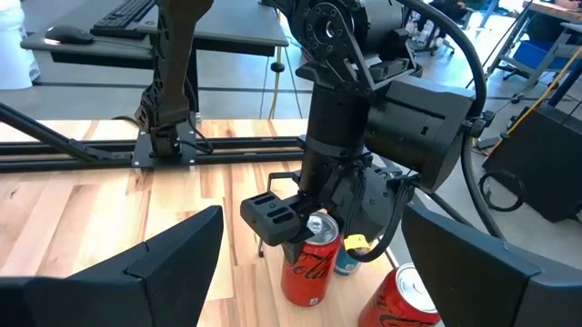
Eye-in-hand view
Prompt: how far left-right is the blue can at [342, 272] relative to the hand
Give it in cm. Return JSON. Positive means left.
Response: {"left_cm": -6.9}

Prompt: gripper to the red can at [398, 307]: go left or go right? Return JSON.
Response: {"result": "right"}

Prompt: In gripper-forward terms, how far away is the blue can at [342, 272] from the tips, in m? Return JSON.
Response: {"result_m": 0.254}

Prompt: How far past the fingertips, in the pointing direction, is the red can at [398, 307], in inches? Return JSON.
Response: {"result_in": 5.2}

